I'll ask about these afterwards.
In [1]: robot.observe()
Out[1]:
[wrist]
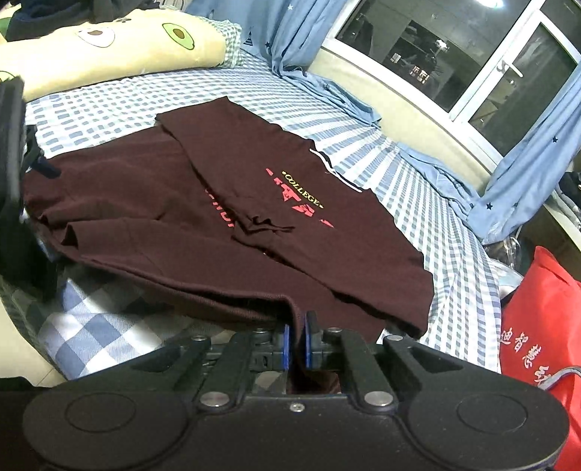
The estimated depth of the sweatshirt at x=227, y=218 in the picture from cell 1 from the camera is 0.390 m.
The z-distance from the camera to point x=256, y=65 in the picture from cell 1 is 1.201 m.
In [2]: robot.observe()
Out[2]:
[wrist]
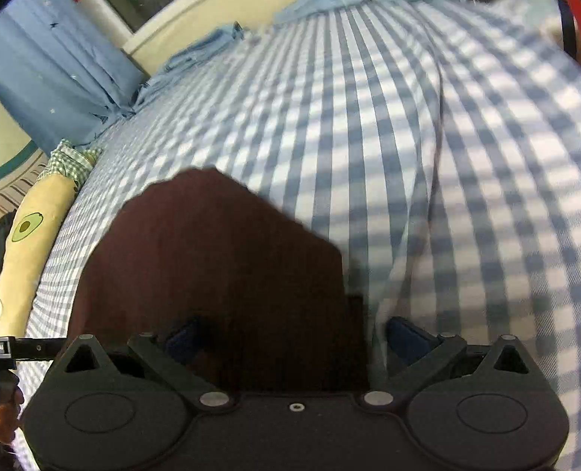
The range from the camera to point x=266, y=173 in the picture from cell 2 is 0.276 m.
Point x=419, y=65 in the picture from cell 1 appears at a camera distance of 1.169 m.
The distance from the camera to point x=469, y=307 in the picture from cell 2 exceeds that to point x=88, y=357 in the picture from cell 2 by 0.061 m.
